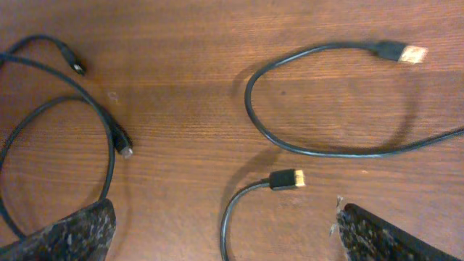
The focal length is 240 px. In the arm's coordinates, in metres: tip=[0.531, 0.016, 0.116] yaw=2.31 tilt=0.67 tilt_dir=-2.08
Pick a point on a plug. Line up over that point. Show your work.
Plug: at (287, 178)
Where the gripper would land: (264, 191)
Offset right in the image: about 0.021 m
Offset up in the image: about 0.012 m
Image right, in the arm's axes = (cos(yaw), sin(yaw)) = (cos(2.31), sin(2.31)) = (-0.674, 0.739)
Image up, in the arm's axes = (-sin(yaw), cos(yaw)) = (-0.739, -0.674)
Move = offset right * image right + offset up * image up = 0.021 * (-0.674, 0.739) + 0.012 * (-0.739, -0.674) = (-0.023, 0.007) m
New position = tip + move = (0.531, 0.016) + (-0.023, 0.007) = (0.508, 0.023) m
Distance to move = sqrt((-0.023)^2 + 0.007^2) = 0.024 m
Lined up already (within 0.02 m)? 0.024 >= 0.02, so no
